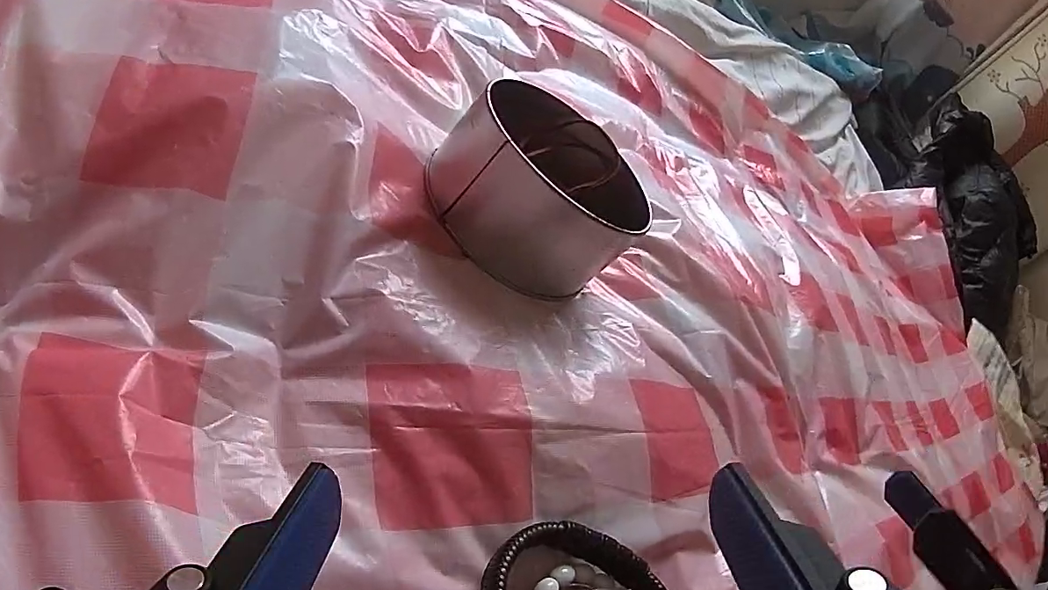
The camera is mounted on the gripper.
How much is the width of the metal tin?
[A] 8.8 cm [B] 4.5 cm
[A]
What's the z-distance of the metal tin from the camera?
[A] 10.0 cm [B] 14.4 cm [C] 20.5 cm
[C]
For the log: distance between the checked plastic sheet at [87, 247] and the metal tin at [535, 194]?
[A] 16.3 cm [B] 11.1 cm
[A]
